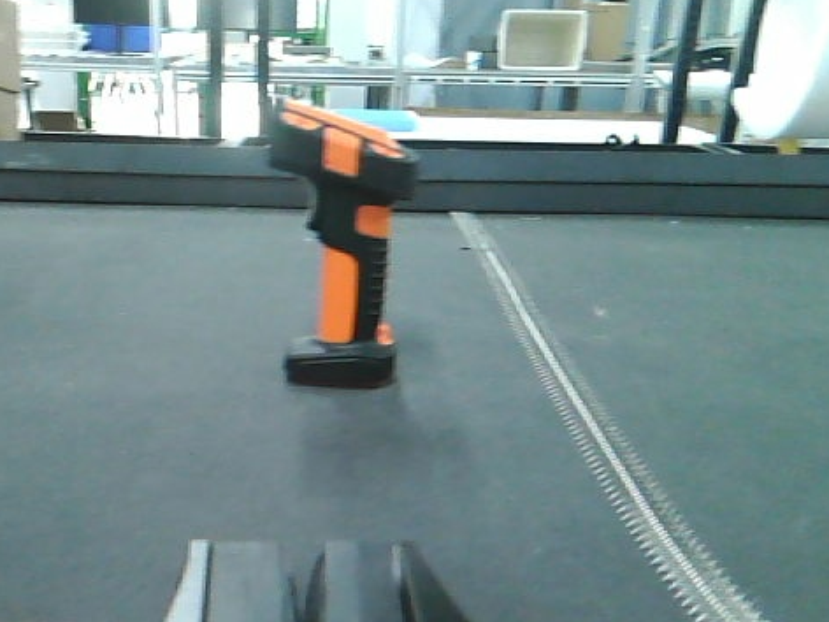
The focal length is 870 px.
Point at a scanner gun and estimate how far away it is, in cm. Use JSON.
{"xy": [346, 245], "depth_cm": 56.0}
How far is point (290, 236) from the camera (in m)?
1.05
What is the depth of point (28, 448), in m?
0.49
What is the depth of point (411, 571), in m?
0.11
